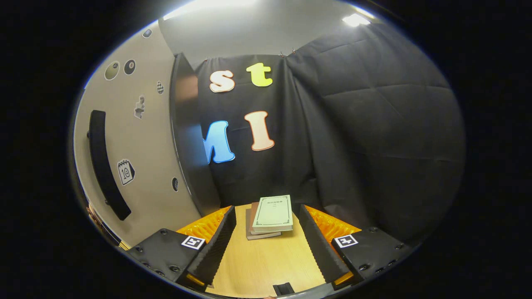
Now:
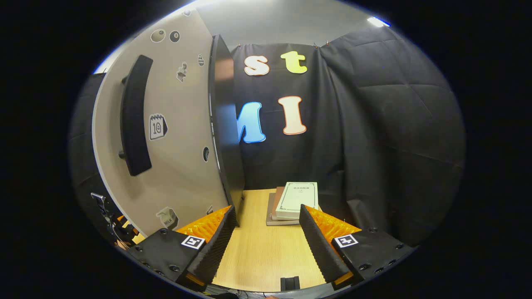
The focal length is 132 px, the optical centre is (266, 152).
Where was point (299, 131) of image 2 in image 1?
[267, 146]
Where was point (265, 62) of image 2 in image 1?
[230, 77]
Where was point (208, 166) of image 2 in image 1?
[179, 195]
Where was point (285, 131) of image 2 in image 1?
[253, 147]
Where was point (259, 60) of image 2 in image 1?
[225, 75]
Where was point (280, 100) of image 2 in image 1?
[246, 117]
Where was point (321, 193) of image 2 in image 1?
[297, 202]
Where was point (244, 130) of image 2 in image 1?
[213, 150]
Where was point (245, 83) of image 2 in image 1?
[211, 101]
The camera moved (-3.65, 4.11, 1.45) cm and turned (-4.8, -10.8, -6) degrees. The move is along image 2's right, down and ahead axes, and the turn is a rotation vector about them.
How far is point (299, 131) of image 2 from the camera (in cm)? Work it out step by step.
Match in image 1: (267, 146)
Lens distortion: small
Corrected for the turn = (267, 146) rotated by (4.8, 10.8, 6) degrees = (294, 136)
Shift in x = 294 - 299 = -5 px, too small to triangulate
Estimated depth: about 83.1 cm
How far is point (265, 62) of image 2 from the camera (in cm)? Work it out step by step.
Match in image 1: (230, 77)
Lens distortion: too large to triangulate
Estimated depth: about 75.5 cm
